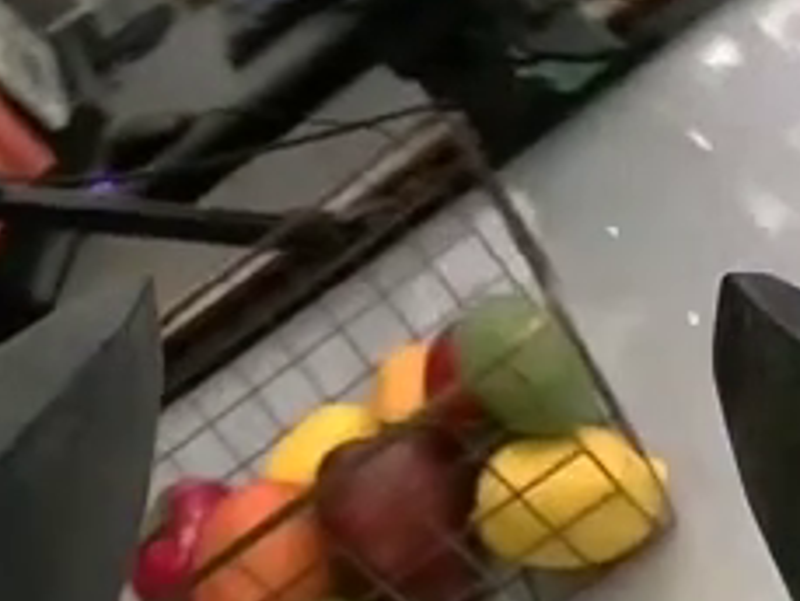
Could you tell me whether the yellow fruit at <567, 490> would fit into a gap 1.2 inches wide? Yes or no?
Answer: No
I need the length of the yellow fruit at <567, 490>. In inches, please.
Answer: 2.7 inches
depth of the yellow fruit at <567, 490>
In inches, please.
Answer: 16.3 inches
